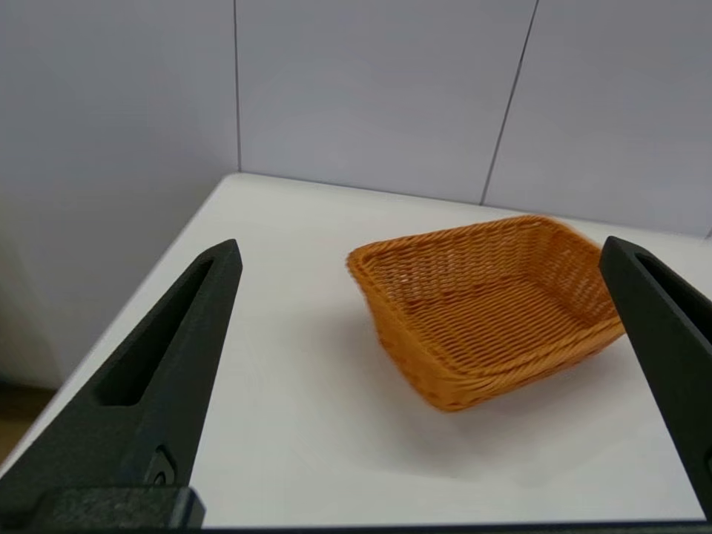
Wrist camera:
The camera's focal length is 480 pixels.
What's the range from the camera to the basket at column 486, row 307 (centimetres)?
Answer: about 53.2 centimetres
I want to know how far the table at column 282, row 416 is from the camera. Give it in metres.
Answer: about 0.390 metres
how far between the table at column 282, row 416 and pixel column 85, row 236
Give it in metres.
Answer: about 0.652 metres
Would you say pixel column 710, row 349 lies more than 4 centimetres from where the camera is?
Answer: yep
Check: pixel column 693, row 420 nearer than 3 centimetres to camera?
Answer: nope
